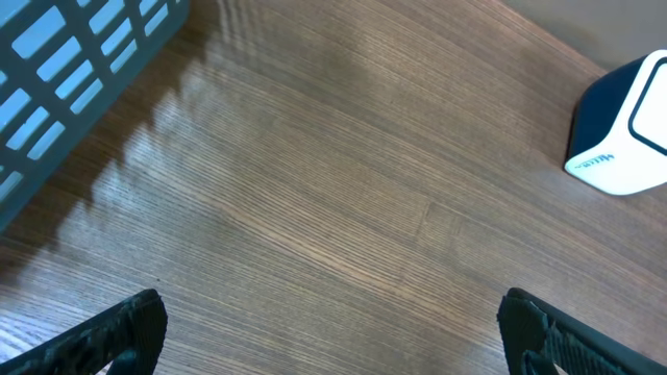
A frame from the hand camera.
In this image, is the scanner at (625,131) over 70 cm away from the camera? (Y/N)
N
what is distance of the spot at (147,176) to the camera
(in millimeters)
The depth is 263 mm.
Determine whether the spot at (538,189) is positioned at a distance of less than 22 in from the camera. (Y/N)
Y
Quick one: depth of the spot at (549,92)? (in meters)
Its depth is about 0.399 m.
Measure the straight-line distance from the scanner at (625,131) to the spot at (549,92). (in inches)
Close to 3.9 in.
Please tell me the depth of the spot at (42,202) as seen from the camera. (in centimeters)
Estimated at 24.1 cm.
